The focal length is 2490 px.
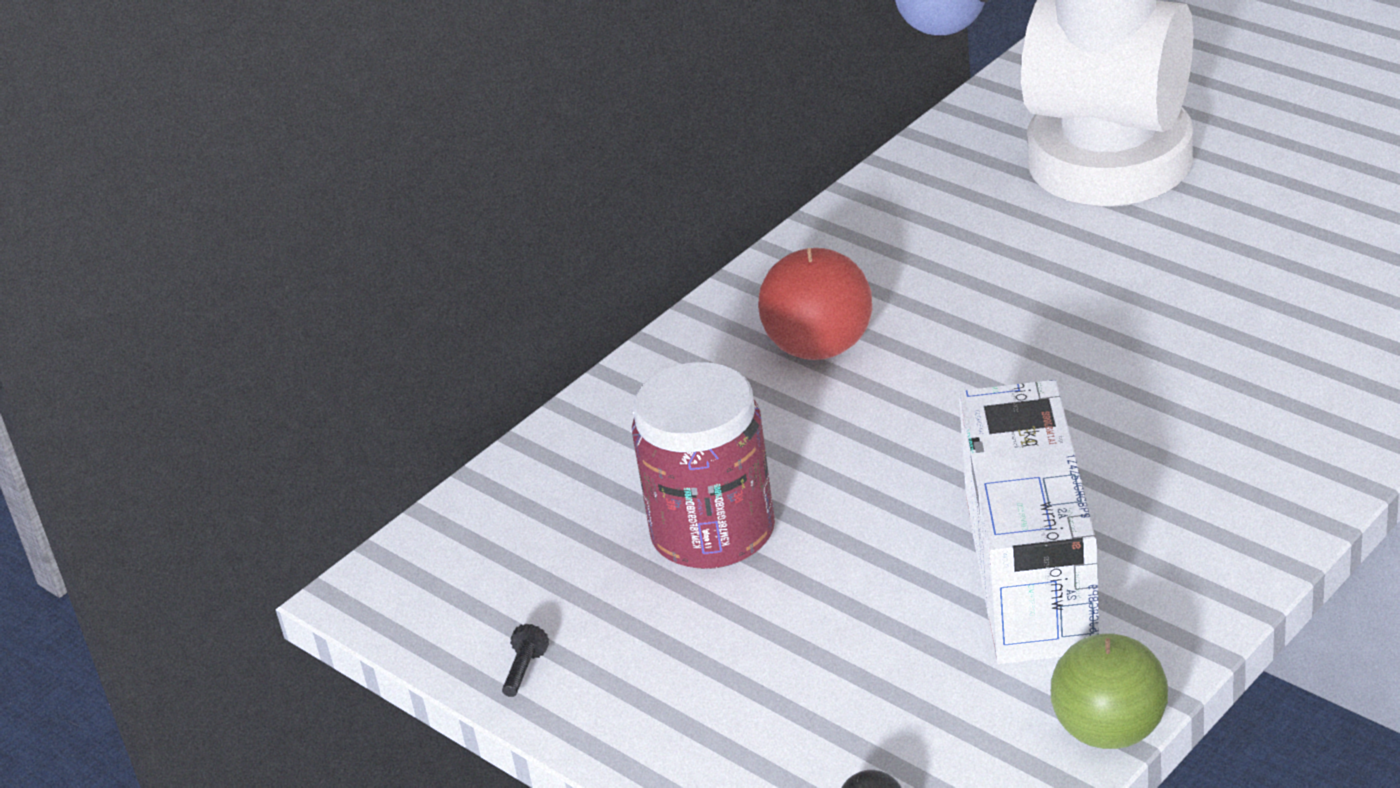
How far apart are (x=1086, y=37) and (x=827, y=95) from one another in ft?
1.802

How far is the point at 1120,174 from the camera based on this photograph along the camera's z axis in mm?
1866

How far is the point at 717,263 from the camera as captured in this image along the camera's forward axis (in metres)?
2.309

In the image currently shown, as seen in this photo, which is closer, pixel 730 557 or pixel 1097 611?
pixel 1097 611

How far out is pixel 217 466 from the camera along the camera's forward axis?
191.0cm

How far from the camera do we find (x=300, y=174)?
73.70 inches

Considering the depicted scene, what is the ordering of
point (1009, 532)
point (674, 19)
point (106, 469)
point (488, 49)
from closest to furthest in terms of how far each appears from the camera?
point (1009, 532) < point (106, 469) < point (488, 49) < point (674, 19)

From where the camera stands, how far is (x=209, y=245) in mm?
1827

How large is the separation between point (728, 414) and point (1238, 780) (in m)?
1.207

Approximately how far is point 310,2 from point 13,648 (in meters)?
1.388

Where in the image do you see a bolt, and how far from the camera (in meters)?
(525, 649), 1.558 meters

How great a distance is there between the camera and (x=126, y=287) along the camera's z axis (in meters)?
1.781

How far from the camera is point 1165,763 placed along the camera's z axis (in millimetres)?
1462

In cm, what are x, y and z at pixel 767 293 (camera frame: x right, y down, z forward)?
(4.8, -7.1, 175.2)

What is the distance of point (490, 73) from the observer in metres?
1.991

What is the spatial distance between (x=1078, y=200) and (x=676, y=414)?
1.544 feet

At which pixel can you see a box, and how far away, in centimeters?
[1028,520], 148.0 centimeters

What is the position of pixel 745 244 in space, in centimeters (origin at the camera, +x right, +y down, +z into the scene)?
(4.3, -14.0, 233.2)

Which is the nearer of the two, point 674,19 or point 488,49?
point 488,49
